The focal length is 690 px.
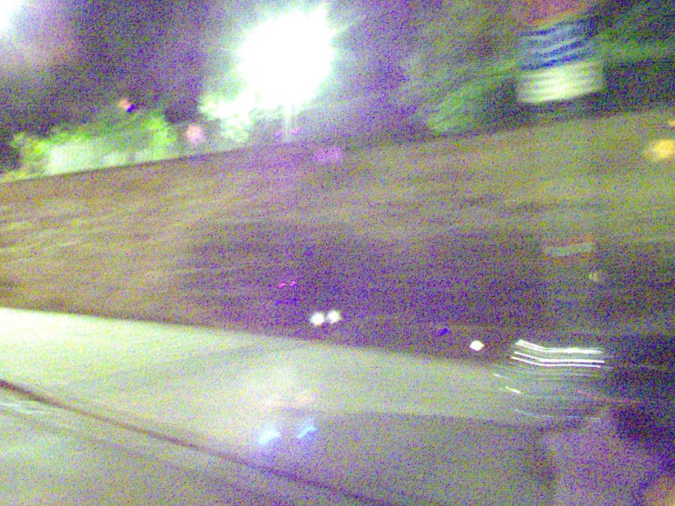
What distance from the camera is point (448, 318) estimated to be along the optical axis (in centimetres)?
785

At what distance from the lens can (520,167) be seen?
7.52 meters

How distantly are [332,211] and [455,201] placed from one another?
1.62 meters

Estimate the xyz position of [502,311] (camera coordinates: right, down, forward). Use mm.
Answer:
(1747, 594, 7524)

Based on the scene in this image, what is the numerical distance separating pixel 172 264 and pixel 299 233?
7.73ft

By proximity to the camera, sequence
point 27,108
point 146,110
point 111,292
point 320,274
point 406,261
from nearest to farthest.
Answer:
point 406,261
point 320,274
point 111,292
point 146,110
point 27,108

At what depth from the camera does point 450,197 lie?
7954mm

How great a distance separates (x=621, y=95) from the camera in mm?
8306

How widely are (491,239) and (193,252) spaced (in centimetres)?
442

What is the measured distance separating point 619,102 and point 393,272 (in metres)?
3.36

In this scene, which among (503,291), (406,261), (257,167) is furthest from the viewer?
(257,167)

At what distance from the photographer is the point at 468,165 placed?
7.88 meters

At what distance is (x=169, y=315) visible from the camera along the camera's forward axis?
33.6 feet

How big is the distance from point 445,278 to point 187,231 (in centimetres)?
406

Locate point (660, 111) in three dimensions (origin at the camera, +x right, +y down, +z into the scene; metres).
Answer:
(3.11, -1.34, 6.84)

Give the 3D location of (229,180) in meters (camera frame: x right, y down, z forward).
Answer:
(-1.54, -1.01, 9.62)

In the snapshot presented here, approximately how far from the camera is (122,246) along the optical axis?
35.0ft

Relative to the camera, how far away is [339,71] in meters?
21.3

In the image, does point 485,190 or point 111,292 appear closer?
point 485,190

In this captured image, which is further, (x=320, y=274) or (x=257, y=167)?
(x=257, y=167)

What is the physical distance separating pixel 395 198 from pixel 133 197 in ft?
14.8

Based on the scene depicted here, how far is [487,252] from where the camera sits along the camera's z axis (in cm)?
765

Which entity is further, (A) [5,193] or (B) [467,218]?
(A) [5,193]
